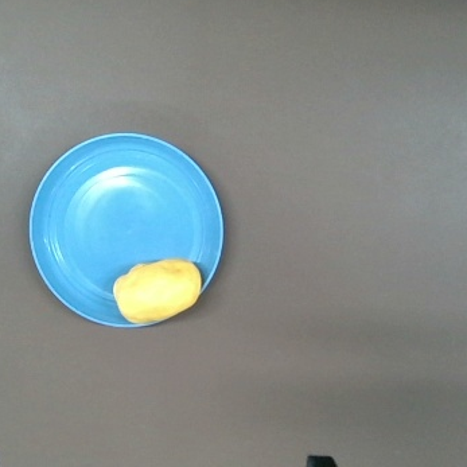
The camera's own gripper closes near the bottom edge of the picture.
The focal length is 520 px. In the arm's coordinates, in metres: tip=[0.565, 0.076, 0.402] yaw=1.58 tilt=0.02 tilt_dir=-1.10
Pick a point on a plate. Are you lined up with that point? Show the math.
Plate: at (109, 220)
Going straight down, the gripper lands at: (183, 291)
Offset right in the image ≈ -0.077 m
Offset up in the image ≈ 0.070 m
Image right, in the arm's axes = (cos(yaw), sin(yaw)) = (cos(1.58), sin(1.58)) = (-0.009, 1.000)
Image up, in the arm's axes = (-sin(yaw), cos(yaw)) = (-1.000, -0.009)
Move = offset right · image right + offset up · image up = -0.077 · (-0.009, 1.000) + 0.070 · (-1.000, -0.009) = (-0.069, -0.078) m
New position = tip + move = (0.565, 0.076) + (-0.069, -0.078) = (0.496, -0.002) m
Distance to move = √((-0.069)² + (-0.078)²) = 0.104 m
Lined up (within 0.02 m)? 0.104 ≥ 0.02, so no
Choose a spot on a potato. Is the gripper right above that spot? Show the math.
Potato: at (158, 291)
Going straight down, the gripper lands at: (183, 291)
Offset right in the image ≈ -0.024 m
Offset up in the image ≈ 0.000 m
Image right, in the arm's axes = (cos(yaw), sin(yaw)) = (cos(1.58), sin(1.58)) = (-0.009, 1.000)
Image up, in the arm's axes = (-sin(yaw), cos(yaw)) = (-1.000, -0.009)
Move = offset right · image right + offset up · image up = -0.024 · (-0.009, 1.000) + 0.000 · (-1.000, -0.009) = (0.000, -0.024) m
New position = tip + move = (0.565, 0.076) + (0.000, -0.024) = (0.565, 0.052) m
Distance to move = √(0.000² + (-0.024)²) = 0.024 m
Lined up (within 0.02 m)? 0.024 ≥ 0.02, so no
